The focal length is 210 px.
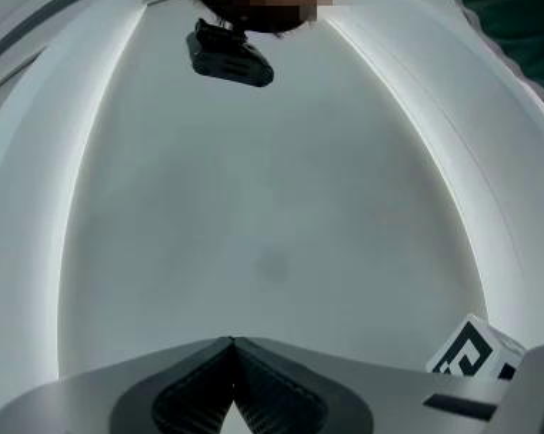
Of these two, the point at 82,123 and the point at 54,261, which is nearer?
the point at 54,261

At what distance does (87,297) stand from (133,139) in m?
0.335

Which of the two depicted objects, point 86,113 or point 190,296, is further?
point 86,113

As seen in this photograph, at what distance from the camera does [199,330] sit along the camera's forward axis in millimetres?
260

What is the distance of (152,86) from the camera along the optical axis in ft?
1.519

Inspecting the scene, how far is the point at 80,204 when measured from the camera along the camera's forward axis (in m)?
0.327

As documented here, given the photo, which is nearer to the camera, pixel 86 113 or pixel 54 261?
pixel 54 261

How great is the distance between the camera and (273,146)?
373mm

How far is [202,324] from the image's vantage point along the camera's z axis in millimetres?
263

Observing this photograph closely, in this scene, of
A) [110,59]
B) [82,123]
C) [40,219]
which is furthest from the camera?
[110,59]

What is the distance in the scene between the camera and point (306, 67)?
47.7cm

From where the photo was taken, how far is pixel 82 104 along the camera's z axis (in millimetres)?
375

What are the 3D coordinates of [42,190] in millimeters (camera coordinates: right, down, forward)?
(-413, -59, 257)

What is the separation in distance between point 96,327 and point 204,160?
0.345m

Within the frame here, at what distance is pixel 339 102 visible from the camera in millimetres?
425

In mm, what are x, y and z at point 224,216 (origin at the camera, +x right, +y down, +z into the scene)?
(-72, -2, 324)

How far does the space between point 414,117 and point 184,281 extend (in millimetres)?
556

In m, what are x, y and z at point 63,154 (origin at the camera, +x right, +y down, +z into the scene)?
(-0.426, -0.144, 0.315)

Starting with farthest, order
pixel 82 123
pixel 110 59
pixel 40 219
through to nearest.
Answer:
pixel 110 59 → pixel 82 123 → pixel 40 219

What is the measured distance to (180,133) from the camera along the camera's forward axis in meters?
0.390

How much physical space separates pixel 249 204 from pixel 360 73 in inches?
17.56

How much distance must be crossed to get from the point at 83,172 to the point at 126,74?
37.2 cm

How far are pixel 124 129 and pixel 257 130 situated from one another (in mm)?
307
